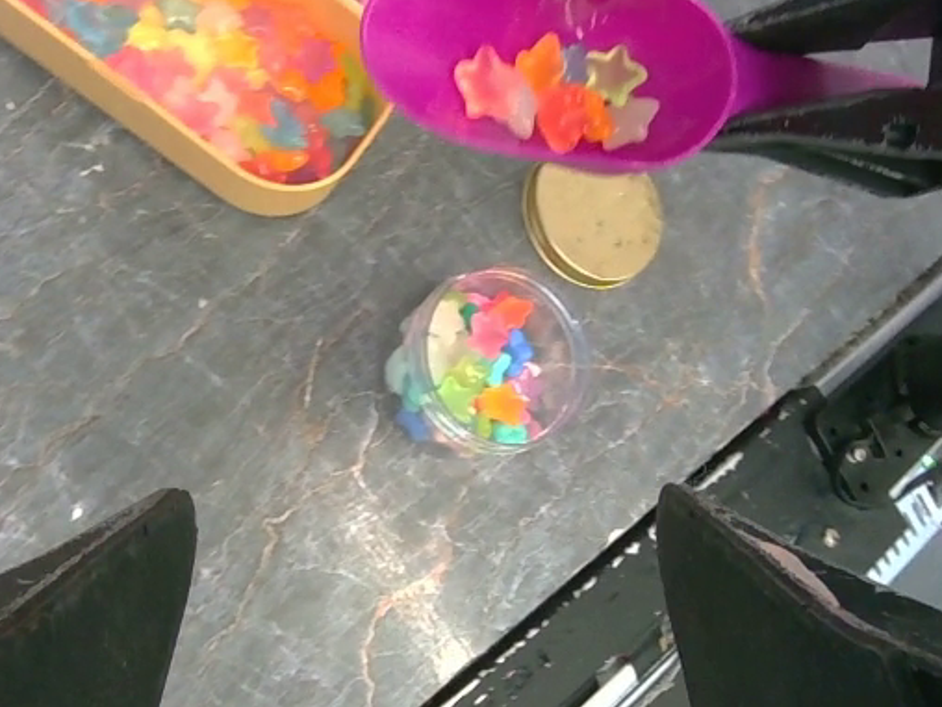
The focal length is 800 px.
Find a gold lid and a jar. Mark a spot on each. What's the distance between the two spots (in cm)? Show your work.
Gold lid: at (590, 212), depth ≈ 43.9 cm
Jar: at (486, 366), depth ≈ 36.3 cm
Gap across the image ≈ 10.7 cm
Depth gap = 43.9 − 36.3 = 7.6 cm
Total distance = √(gap across the image² + depth gap²) = √(10.7² + 7.6²) = 13.1 cm
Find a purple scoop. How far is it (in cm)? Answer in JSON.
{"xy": [460, 0], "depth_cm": 22.7}
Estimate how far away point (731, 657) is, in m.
0.110
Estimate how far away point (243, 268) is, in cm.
37.3
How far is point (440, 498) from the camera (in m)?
0.393
